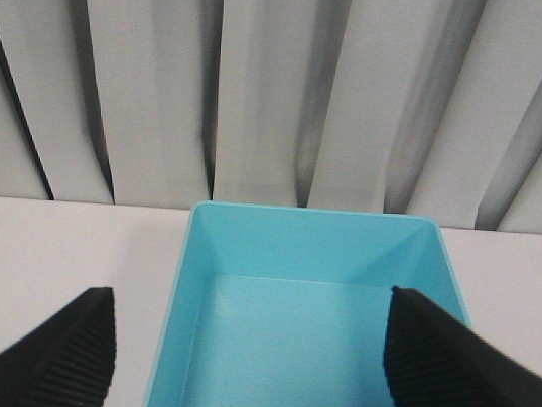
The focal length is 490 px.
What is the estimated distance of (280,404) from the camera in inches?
17.57

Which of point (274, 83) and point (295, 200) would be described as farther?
point (295, 200)

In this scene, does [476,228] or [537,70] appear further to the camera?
[476,228]

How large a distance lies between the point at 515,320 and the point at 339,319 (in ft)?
0.62

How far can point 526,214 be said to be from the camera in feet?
2.02

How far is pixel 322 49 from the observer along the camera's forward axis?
501mm

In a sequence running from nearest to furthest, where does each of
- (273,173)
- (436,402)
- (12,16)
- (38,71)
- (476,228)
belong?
1. (436,402)
2. (12,16)
3. (38,71)
4. (273,173)
5. (476,228)

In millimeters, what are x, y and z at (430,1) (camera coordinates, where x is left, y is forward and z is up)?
(-136, 434, 173)

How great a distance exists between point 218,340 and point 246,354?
1.24 inches

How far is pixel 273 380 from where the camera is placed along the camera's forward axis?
1.519 ft

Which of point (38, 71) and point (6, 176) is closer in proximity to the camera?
point (38, 71)

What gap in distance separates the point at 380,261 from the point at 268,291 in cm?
12.3

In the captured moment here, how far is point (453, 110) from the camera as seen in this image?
51.9 centimetres

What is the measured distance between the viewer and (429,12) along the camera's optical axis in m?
0.44

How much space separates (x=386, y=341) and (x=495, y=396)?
0.04 meters

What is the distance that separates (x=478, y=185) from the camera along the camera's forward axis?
57.3 cm

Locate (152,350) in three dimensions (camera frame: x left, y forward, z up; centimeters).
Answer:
(11.6, 48.4, -14.4)

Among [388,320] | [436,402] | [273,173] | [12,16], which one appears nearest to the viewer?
[436,402]

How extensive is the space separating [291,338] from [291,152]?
0.21 m

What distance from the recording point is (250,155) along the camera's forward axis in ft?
1.84

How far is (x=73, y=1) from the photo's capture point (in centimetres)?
47.1

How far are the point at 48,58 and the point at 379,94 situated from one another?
0.33 meters

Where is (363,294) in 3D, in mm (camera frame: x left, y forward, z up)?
(-100, 545, -99)
